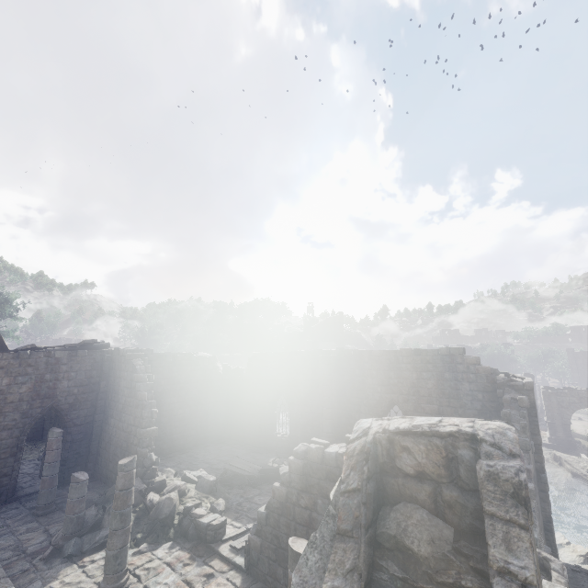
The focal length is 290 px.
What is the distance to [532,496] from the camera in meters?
9.21

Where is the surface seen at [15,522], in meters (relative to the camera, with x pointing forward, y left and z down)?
(11.90, 11.28, 9.24)

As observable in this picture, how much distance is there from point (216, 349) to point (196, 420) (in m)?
58.1

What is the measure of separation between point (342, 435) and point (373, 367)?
15.3 ft

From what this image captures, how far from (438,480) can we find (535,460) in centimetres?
1456

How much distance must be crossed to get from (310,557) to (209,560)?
32.8ft

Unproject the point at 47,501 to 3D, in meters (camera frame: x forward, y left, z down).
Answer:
(12.55, 10.53, 8.85)

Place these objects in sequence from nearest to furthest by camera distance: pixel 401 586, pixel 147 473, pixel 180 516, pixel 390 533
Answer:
pixel 401 586
pixel 390 533
pixel 180 516
pixel 147 473

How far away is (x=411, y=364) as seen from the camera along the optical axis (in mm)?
16141

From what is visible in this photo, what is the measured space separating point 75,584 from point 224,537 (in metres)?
4.30

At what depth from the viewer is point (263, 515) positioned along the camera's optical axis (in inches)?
347

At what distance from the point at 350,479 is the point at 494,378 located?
14.7 meters

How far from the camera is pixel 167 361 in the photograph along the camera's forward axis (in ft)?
68.0

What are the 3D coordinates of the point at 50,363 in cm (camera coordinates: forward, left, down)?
(1566, 1300, 370)

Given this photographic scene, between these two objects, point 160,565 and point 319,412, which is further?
point 319,412

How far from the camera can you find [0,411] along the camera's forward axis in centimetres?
1398

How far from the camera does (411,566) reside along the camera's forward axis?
210 cm

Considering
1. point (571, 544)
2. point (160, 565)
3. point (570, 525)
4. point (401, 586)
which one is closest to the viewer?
point (401, 586)

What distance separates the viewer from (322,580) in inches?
87.0

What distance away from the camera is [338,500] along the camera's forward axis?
2.55 metres

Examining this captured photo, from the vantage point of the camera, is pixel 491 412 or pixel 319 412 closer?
pixel 491 412

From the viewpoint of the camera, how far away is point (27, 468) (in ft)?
57.9

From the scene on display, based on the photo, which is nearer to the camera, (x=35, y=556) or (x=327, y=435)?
(x=35, y=556)
